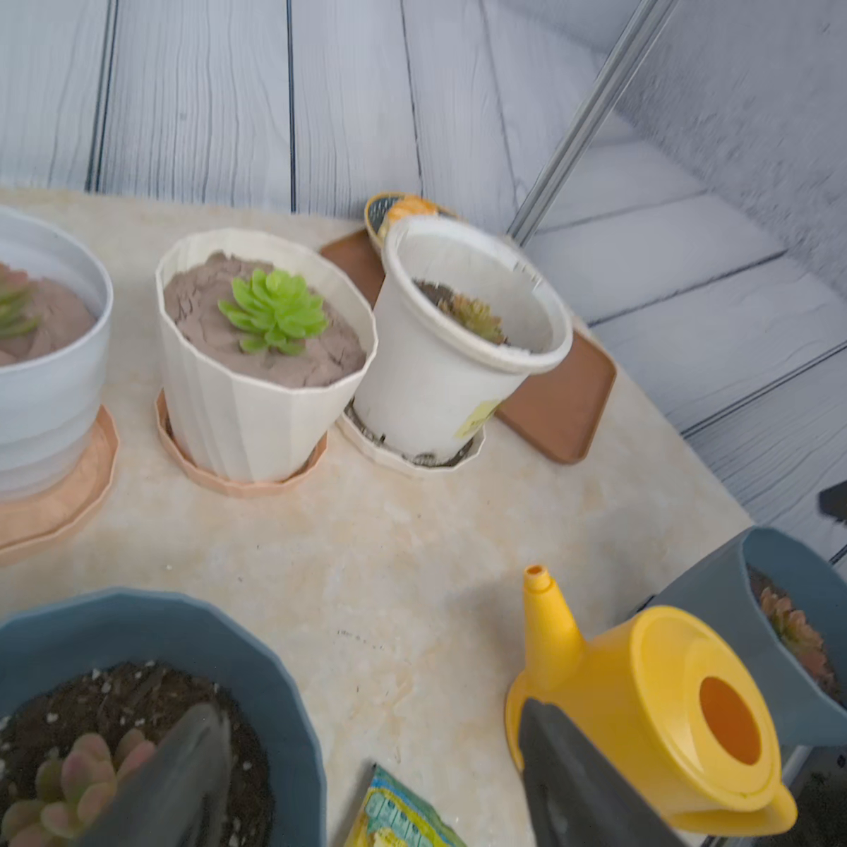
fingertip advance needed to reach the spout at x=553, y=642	13.9 cm
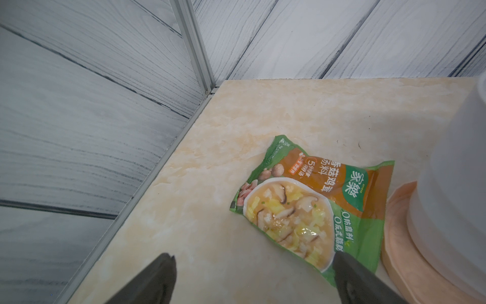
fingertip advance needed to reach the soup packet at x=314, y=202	7.8 cm
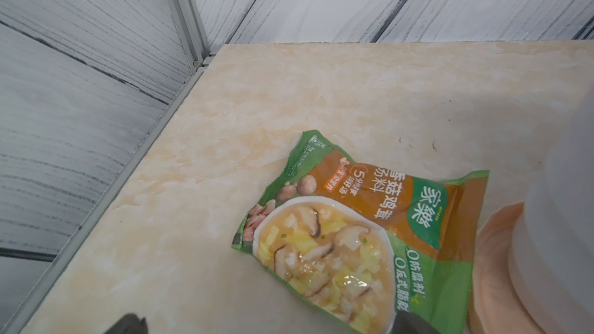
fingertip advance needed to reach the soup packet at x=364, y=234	7.8 cm
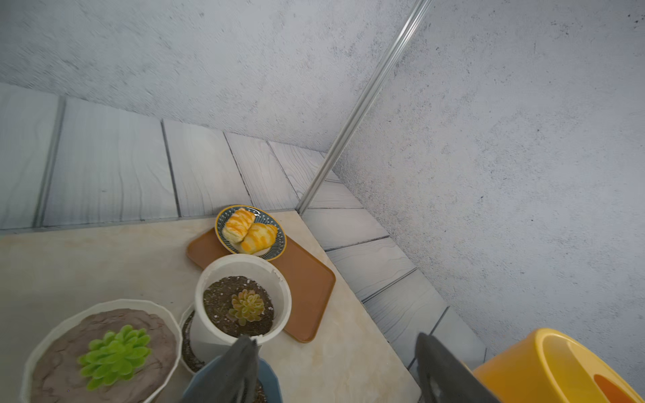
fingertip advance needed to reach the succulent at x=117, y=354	10.8 cm
